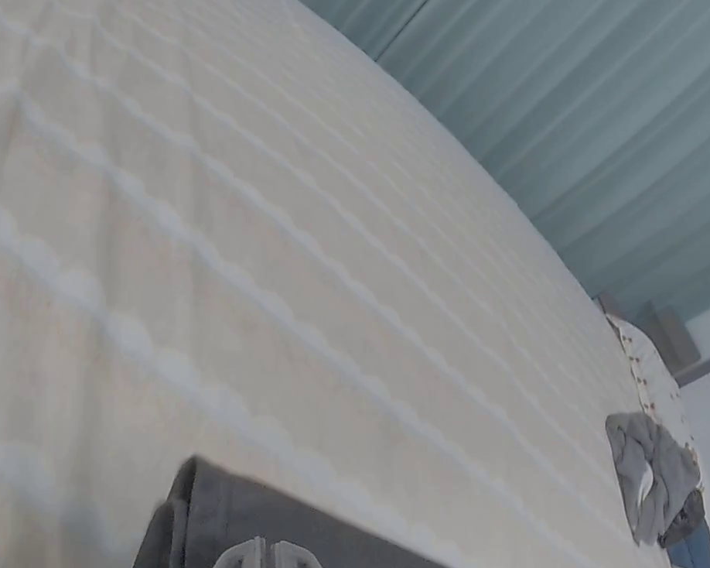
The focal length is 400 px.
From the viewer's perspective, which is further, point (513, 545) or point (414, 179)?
point (414, 179)

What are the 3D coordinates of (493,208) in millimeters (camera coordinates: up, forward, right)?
(168, 892, 305)

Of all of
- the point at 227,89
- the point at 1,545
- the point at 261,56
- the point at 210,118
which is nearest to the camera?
the point at 1,545

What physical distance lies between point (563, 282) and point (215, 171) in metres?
1.013

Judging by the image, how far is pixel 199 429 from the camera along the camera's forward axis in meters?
0.159

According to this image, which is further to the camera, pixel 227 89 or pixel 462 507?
pixel 227 89

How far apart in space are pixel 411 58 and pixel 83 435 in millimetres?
1532

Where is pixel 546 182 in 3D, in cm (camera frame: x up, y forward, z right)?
(39.0, 148.9, 72.5)

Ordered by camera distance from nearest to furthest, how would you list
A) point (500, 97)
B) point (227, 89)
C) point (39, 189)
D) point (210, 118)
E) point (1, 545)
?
1. point (1, 545)
2. point (39, 189)
3. point (210, 118)
4. point (227, 89)
5. point (500, 97)

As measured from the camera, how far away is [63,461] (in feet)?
0.359

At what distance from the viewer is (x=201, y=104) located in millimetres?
324

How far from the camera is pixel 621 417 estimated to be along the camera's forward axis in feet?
2.106

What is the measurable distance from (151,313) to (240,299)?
5.6cm

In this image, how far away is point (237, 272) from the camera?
232 millimetres

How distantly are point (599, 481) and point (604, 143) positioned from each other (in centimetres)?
130.1

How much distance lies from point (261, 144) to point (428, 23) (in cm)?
126.5

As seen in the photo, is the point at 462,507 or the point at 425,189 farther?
the point at 425,189

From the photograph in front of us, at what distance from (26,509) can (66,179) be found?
169 mm

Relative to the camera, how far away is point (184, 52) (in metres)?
0.370

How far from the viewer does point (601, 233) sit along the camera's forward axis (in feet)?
5.047

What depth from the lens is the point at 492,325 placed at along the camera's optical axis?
46.9 cm

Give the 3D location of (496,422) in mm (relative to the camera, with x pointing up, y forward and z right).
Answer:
(-122, 352, 133)

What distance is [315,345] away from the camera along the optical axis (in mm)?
243
